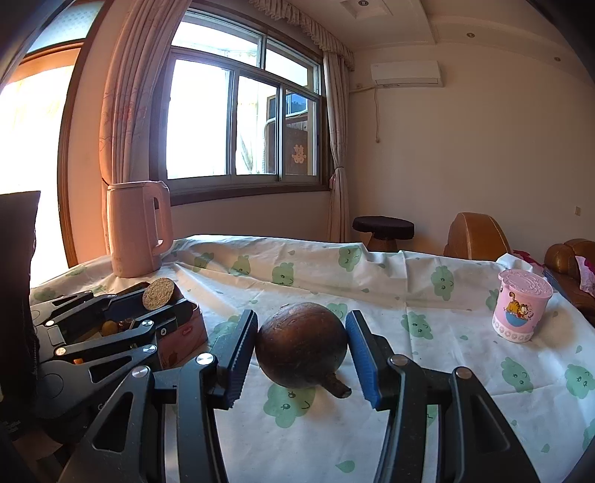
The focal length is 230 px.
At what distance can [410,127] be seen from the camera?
76.69 inches

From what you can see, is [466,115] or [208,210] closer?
[208,210]

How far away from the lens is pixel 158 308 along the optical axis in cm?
13.4

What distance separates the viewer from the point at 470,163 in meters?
1.67

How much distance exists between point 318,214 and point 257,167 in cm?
83.0

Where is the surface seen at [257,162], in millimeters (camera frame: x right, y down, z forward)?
(-345, -757, 1725)

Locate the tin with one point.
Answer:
(185, 330)

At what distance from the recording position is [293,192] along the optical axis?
76.93 inches

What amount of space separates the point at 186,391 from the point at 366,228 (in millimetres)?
2080

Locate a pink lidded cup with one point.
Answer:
(523, 306)

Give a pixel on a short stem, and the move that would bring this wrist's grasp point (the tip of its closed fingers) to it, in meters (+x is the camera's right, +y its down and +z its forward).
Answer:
(335, 386), offset (0.015, 0.023, -0.037)

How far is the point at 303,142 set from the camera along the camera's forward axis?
2.12 meters

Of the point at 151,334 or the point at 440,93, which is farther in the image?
the point at 440,93

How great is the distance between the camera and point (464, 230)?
3.603ft

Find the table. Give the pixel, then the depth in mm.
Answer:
(372, 279), 367 mm

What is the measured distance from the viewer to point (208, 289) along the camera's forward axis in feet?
1.23

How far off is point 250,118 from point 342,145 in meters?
1.04

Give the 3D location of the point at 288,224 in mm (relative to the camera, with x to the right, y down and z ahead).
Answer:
(-104, -276, 1967)

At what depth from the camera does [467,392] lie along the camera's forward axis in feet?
0.16

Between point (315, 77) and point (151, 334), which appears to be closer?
point (151, 334)

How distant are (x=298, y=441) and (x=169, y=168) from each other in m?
1.45
